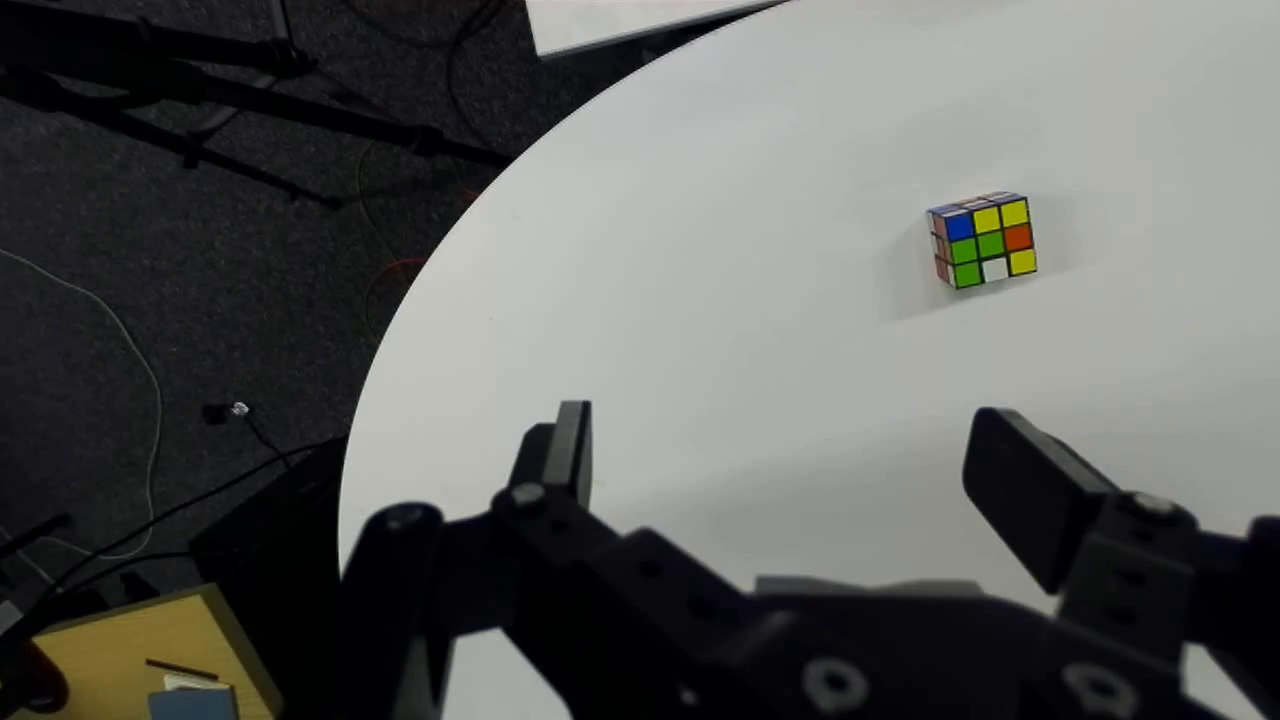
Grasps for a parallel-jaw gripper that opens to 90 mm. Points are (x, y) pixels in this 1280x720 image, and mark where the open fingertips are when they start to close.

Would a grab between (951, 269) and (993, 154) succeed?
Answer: No

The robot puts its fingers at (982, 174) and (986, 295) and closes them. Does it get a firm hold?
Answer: Yes

